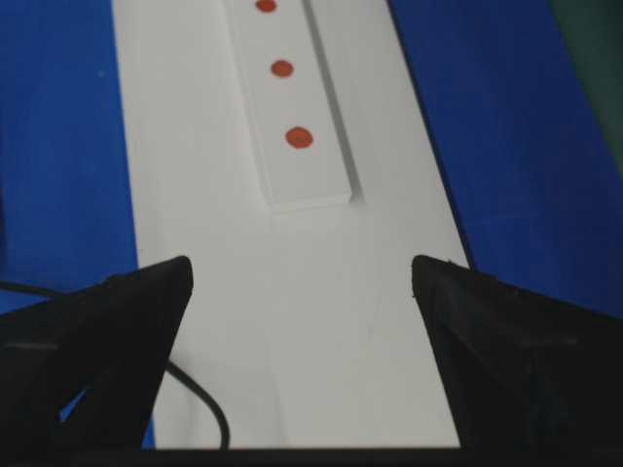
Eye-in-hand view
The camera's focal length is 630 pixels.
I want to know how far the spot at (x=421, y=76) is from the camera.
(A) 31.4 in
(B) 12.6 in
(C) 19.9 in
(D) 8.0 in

C

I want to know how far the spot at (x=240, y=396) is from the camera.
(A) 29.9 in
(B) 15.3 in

B

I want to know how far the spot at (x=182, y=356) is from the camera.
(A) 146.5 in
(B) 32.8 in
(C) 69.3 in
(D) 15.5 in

D

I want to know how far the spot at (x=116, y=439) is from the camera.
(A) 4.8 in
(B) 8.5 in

A

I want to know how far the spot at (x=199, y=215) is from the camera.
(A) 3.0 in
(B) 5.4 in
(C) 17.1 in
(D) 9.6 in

C

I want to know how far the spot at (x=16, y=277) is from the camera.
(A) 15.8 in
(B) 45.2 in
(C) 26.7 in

A

